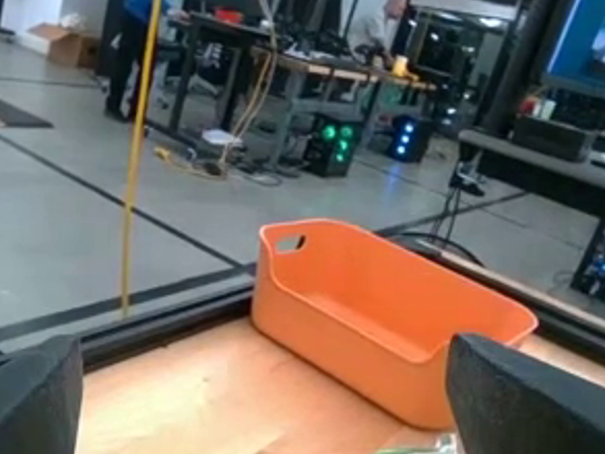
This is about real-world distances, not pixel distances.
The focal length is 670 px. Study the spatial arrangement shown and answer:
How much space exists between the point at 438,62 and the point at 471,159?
3143mm

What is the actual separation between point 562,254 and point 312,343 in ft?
10.936

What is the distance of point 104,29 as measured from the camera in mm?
4510

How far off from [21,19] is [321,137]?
247.4 cm

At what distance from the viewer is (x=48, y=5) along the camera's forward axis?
464.0 centimetres

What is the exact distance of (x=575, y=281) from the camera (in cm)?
315.9

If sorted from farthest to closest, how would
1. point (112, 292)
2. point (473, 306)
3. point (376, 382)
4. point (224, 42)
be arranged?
point (224, 42), point (112, 292), point (473, 306), point (376, 382)

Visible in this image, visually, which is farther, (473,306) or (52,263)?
(52,263)

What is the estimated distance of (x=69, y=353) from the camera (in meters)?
0.092

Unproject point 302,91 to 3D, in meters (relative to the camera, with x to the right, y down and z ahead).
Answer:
(-0.013, -0.798, 4.019)

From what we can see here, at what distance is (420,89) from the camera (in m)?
4.190

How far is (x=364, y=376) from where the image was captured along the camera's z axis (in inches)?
18.96

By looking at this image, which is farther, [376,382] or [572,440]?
[376,382]

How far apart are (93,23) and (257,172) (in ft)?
6.422

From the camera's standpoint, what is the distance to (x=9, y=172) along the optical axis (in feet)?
8.850

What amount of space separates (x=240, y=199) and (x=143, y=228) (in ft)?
2.557

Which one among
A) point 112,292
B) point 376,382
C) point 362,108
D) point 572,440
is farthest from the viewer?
point 362,108

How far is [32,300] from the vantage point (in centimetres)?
181.2

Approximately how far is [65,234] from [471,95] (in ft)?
9.541

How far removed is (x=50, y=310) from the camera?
178.2 cm

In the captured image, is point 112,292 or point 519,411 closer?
point 519,411

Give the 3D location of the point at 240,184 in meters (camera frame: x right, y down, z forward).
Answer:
(-0.338, -0.225, 3.572)

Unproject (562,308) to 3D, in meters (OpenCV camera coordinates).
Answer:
(0.286, 0.092, 0.794)
